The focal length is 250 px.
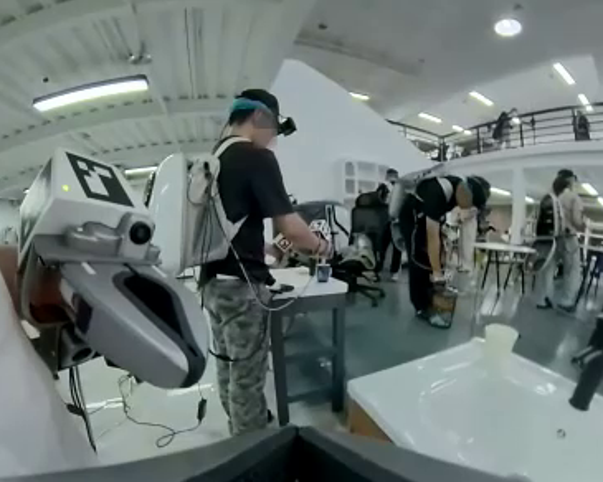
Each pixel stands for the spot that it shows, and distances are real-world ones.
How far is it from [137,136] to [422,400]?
4901 mm

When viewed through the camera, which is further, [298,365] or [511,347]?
[298,365]

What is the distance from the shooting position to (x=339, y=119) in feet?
12.72

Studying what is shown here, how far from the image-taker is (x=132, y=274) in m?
0.16

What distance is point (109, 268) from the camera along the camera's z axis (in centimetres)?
14.4

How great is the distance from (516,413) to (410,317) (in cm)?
182.3

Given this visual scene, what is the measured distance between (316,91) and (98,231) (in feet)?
13.60

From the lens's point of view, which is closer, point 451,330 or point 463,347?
point 463,347

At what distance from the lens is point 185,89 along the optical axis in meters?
2.74

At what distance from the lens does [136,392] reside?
1.36m

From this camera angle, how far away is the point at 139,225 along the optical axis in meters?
0.17

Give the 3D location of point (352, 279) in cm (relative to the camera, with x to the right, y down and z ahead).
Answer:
(54.0, 39.6, 257.2)

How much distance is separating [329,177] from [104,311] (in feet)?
12.51

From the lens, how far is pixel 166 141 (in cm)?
418.8

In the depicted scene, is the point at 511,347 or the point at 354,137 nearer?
the point at 511,347

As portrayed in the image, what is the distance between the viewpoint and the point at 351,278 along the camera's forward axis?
2556 millimetres

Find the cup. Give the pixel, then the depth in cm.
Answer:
(501, 339), 41.4 cm

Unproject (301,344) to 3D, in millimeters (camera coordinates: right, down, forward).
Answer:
(0, 550, 1255)
